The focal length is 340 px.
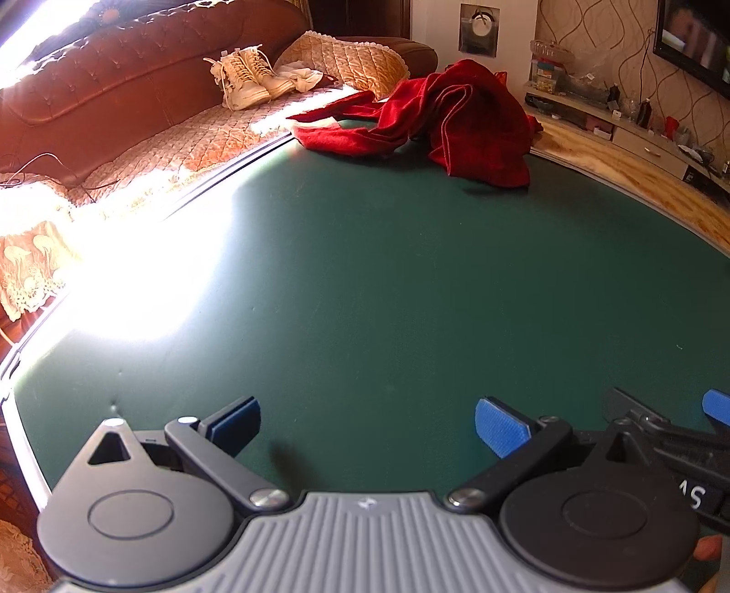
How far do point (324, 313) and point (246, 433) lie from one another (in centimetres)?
9.7

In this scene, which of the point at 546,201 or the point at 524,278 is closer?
the point at 524,278

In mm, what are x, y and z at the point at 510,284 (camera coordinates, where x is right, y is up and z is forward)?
(98, 22, 220)

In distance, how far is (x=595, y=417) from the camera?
6.12 inches

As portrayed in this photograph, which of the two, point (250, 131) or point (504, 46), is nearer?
point (250, 131)

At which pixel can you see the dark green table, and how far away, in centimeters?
[411,283], 22.0 centimeters

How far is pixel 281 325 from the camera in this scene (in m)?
0.199

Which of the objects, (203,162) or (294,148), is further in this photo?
(203,162)

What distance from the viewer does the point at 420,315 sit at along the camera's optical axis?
20.3cm

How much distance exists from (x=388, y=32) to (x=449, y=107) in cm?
234.2

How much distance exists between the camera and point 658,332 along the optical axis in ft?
0.625

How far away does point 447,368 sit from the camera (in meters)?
0.179

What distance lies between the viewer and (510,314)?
20.3 cm

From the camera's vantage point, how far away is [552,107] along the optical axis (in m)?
1.395

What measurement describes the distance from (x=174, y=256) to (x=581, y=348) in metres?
0.309

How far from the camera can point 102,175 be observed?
0.653 meters

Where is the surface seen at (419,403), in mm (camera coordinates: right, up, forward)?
(25, -44, 167)

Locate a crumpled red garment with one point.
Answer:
(438, 119)

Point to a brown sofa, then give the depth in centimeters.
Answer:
(119, 105), 74.1 centimeters

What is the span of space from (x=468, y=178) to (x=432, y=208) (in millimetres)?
64
